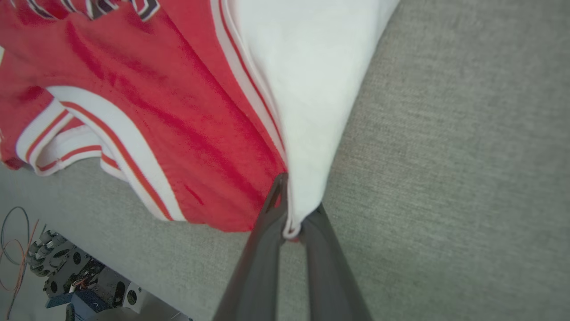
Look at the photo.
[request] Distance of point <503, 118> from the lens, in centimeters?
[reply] The range from the camera to point <503, 118> is 8.5cm.
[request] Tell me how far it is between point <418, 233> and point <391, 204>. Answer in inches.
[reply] The vector from point <418, 233> to point <391, 204> has a length of 0.6in.
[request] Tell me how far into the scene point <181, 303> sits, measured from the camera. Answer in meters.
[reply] Looking through the camera, point <181, 303> is about 0.135m away.
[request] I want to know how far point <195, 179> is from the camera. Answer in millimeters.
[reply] In camera coordinates, point <195, 179> has a depth of 121mm.
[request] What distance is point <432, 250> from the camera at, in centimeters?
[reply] Seen from the camera, point <432, 250> lies at a depth of 9.2cm.
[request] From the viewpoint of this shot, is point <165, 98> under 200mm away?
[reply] yes
